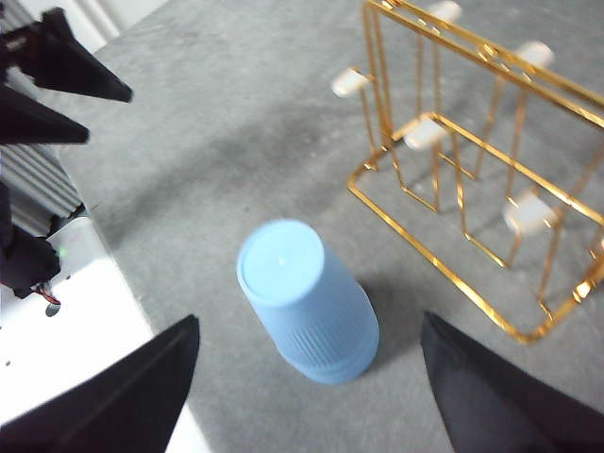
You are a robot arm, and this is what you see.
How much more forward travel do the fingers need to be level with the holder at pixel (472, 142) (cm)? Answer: 33.8 cm
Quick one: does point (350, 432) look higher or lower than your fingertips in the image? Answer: Lower
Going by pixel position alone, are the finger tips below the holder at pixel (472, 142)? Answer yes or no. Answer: Yes
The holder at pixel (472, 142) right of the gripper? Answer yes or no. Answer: Yes
